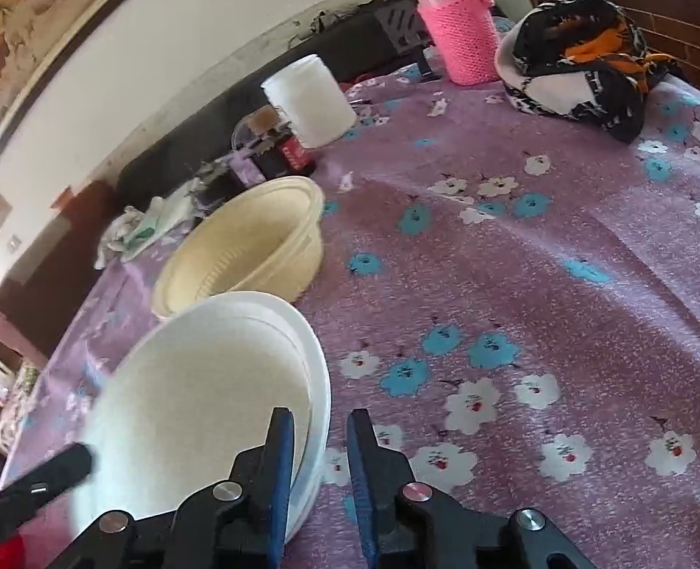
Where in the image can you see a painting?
(41,16)

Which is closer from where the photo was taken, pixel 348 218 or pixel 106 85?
pixel 348 218

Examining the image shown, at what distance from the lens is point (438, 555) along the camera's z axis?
54mm

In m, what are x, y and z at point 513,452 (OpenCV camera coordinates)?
(0.063, 0.061, 0.120)

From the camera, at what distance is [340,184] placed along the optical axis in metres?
0.338

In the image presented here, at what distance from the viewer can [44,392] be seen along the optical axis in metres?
0.381

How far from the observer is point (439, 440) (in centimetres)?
13.9

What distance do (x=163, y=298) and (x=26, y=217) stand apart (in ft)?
8.165

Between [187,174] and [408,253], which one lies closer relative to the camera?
[408,253]

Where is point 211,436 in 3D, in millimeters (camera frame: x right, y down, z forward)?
(-65, 71, 156)

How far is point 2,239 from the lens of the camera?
5.883 ft

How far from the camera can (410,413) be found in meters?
0.155

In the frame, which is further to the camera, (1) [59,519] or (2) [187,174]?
(2) [187,174]

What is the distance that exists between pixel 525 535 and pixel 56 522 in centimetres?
35.1

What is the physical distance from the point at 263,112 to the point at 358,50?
1.134 m

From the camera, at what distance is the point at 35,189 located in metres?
1.633

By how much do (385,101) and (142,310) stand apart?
16.06 inches

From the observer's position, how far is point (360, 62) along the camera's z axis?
1.261 meters
